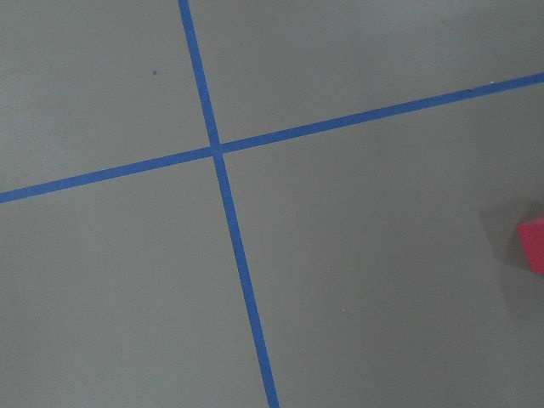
### What's the distance to point (306, 363) from the camera position?
[A] 21.4 cm [B] 70.1 cm [C] 38.7 cm
[C]

### I need the actual distance from point (306, 363) to point (460, 386), not the on-screen one.
[A] 15.5 cm [B] 8.0 cm
[A]

### Please tell me the depth of point (344, 186) as seen from the camera.
[A] 39.8 cm [B] 24.7 cm [C] 9.6 cm [D] 15.4 cm
[A]

### Estimate the real-world distance between point (344, 186) and point (467, 183).
[A] 7.9 cm [B] 12.6 cm
[B]

